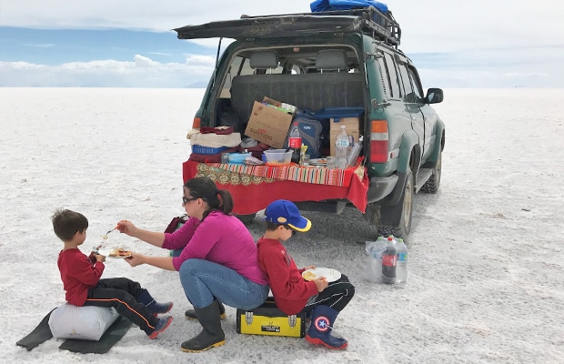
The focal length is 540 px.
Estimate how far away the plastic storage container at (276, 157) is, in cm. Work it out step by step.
Opposite edges: (263, 156), (292, 155)
Real size ≈ 25.9 cm
Apparent size = √((292 − 263)² + (156 − 155)²) = 29 px
Depth = focal length × real size / apparent size = 540 × 25.9 / 29 = 482.3 cm
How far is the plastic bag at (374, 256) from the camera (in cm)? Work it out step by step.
Opposite edges: (379, 236), (374, 282)
Real size ≈ 39.0 cm
Apparent size = √((379 − 374)² + (282 − 236)²) = 46 px
Depth = focal length × real size / apparent size = 540 × 39.0 / 46 = 457.8 cm
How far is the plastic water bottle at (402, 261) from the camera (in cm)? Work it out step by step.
Opposite edges: (401, 238), (401, 283)
Real size ≈ 37.9 cm
Apparent size = 283 − 238 = 45 px
Depth = focal length × real size / apparent size = 540 × 37.9 / 45 = 454.8 cm
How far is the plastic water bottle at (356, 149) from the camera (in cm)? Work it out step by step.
Opposite edges: (362, 135), (348, 166)
Real size ≈ 30.5 cm
Apparent size = √((362 − 348)² + (166 − 135)²) = 34 px
Depth = focal length × real size / apparent size = 540 × 30.5 / 34 = 484.4 cm
